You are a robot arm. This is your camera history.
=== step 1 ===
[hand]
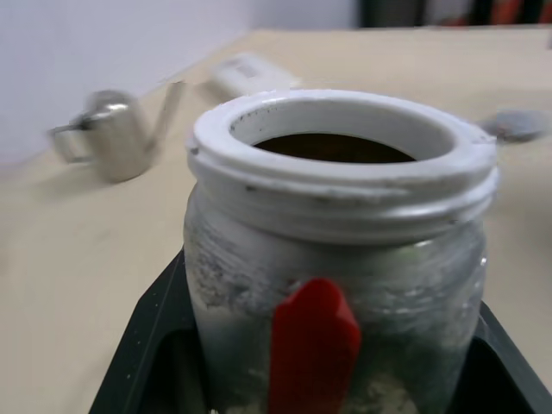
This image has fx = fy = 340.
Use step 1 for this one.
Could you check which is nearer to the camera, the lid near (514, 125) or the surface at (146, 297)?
The surface at (146, 297) is the nearer one.
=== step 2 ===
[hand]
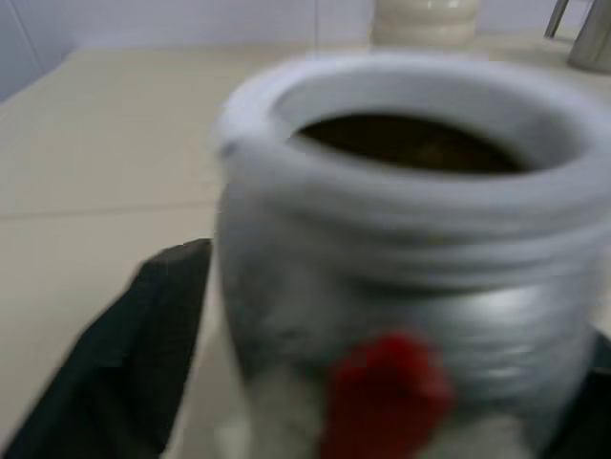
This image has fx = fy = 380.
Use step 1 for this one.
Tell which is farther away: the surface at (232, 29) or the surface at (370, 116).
It would be the surface at (232, 29).
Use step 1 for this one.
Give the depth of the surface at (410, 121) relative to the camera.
It's 6.4 cm away.
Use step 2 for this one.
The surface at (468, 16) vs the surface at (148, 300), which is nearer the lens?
Looks like the surface at (148, 300).
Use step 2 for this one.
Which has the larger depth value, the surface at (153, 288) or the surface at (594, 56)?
The surface at (594, 56) is farther.
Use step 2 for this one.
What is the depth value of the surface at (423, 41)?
The surface at (423, 41) sits about 37.7 cm away.
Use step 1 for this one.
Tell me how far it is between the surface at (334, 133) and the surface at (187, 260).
I'd say 3.8 cm.
